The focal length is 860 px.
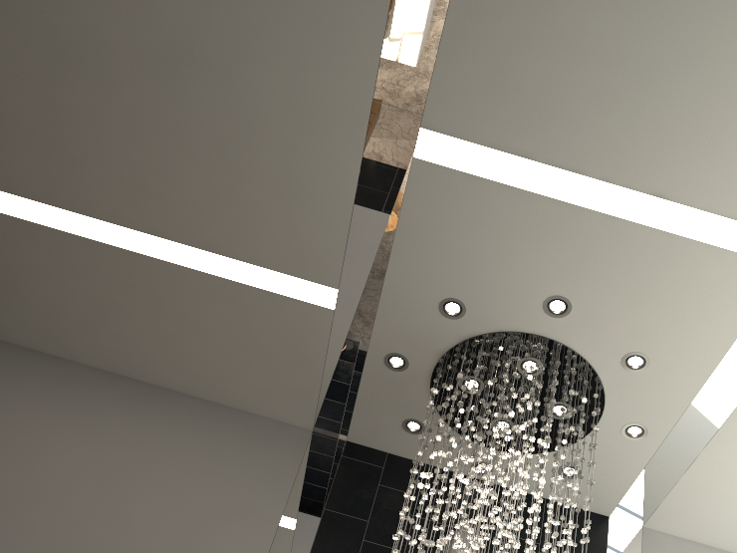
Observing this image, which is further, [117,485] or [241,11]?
[117,485]

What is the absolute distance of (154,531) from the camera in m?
6.24

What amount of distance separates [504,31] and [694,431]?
10.6ft

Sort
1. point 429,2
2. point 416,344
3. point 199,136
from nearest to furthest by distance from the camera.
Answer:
point 429,2
point 199,136
point 416,344

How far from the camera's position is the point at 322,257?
600 centimetres

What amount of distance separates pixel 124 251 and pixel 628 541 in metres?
4.60

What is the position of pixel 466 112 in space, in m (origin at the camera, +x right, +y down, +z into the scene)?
(0.55, -0.90, 5.10)

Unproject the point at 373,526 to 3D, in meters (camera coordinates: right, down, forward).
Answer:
(0.04, 1.96, 6.58)

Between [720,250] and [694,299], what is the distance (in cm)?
39

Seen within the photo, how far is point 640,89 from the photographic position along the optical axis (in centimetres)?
478

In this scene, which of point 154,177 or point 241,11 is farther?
point 154,177

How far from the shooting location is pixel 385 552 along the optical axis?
6415mm

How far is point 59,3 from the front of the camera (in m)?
5.30

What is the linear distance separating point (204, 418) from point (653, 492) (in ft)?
12.3

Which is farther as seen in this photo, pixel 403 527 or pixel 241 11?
pixel 403 527

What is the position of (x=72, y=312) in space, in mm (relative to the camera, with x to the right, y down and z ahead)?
(-2348, 293, 6948)

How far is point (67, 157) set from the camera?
598cm

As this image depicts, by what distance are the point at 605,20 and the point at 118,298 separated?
4014 mm

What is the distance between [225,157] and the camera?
5.68m

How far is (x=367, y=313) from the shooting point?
6.22m

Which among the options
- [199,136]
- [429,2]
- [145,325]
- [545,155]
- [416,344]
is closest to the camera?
[429,2]

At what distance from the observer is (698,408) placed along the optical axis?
604 centimetres

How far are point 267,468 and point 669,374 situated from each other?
318 centimetres
